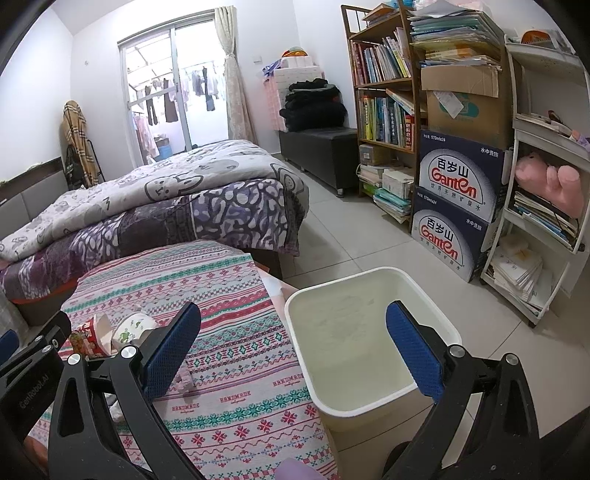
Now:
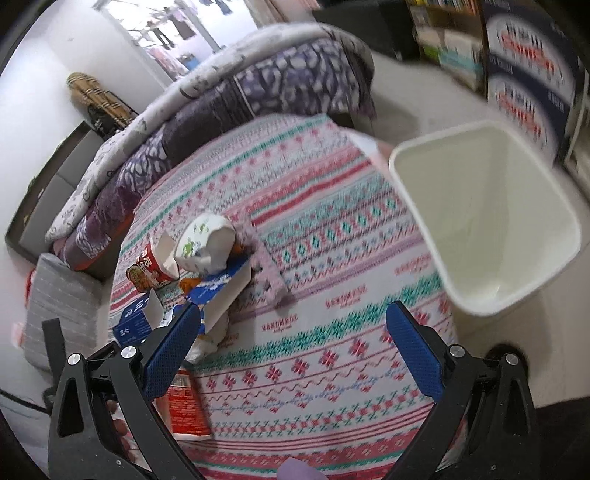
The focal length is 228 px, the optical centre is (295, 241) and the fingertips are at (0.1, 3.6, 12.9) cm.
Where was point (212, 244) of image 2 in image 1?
[143, 339]
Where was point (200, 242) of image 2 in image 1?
[134, 335]
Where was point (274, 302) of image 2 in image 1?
[182, 392]
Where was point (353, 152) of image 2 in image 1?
[260, 293]
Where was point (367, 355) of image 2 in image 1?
[247, 437]
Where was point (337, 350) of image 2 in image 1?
[225, 432]
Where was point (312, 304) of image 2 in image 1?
[210, 398]
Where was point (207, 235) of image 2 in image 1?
[141, 331]
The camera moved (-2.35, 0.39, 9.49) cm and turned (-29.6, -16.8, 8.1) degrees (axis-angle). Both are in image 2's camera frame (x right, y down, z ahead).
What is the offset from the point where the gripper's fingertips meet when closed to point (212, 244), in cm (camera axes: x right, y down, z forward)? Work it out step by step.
Match in image 1: (143, 339)
Lens distortion: too large to triangulate
Depth by eye: about 23.8 cm
Right of the camera: about -9.1 cm
Down from the camera: about 0.4 cm
From the fingertips = (right, down, depth) - fingertips = (-9.1, 0.4, 23.8) - (0.1, 3.6, 12.9) = (-9.2, -3.2, 10.9) cm
Between the fingers? no
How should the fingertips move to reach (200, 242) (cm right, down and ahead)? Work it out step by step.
Match in image 1: (134, 335)
Lens distortion: too large to triangulate
Depth by eye: about 24.7 cm
Right of the camera: about -11.0 cm
Down from the camera: about 0.2 cm
From the fingertips = (right, down, depth) - fingertips = (-11.0, 0.2, 24.7) - (0.1, 3.6, 12.9) = (-11.1, -3.4, 11.8) cm
Between the fingers? no
